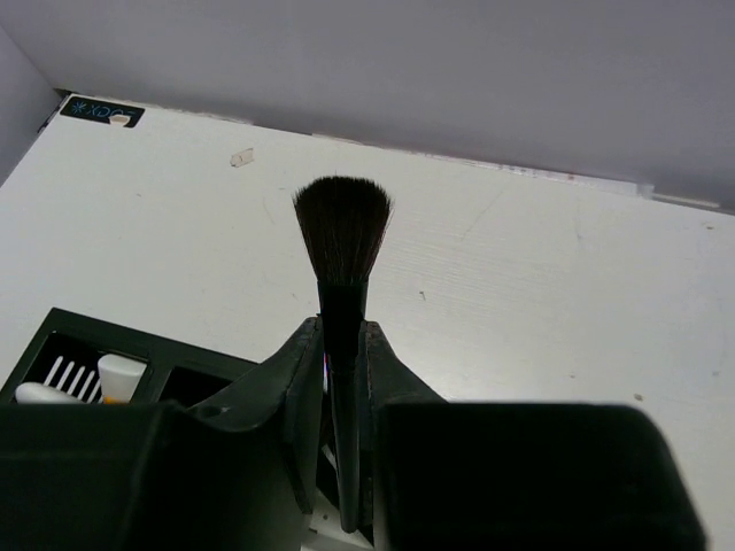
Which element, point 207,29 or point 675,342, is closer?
point 675,342

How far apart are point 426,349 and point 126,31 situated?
0.474 metres

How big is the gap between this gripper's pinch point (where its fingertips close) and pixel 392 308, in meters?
0.286

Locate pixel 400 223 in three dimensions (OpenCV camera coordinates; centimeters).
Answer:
(4.3, -5.9, 47.5)

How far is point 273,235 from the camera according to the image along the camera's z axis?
1.561 ft

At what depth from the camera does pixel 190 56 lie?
0.505 metres

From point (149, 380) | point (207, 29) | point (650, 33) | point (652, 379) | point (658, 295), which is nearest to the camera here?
point (149, 380)

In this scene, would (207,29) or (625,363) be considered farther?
(207,29)

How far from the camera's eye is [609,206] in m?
0.472

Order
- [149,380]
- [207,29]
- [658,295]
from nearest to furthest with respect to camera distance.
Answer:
1. [149,380]
2. [658,295]
3. [207,29]

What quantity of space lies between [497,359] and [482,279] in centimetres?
8.1

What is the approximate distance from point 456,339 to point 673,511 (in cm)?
39.4

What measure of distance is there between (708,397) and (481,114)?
334 mm

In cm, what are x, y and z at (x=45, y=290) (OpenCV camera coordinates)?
(-32.3, 1.1, 46.0)

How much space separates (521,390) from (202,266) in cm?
33.0

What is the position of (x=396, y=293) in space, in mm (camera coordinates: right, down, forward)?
(37, 13, 439)

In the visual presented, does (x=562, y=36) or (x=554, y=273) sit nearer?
(x=562, y=36)

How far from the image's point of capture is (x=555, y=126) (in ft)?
1.497

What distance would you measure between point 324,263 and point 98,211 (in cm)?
47.2

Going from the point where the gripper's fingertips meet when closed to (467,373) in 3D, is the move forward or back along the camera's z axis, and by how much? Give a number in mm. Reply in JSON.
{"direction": "forward", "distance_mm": 251}

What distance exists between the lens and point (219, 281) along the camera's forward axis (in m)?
0.454

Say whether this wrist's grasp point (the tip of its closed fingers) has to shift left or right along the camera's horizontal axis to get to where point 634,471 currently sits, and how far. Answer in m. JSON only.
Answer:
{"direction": "right", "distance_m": 0.024}

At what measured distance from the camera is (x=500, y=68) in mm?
415

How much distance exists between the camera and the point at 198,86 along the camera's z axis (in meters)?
0.543

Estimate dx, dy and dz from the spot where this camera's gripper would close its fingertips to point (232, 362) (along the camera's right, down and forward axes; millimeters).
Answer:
(-73, 35, 132)

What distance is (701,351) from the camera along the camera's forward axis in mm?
399

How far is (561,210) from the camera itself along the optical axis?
472 mm
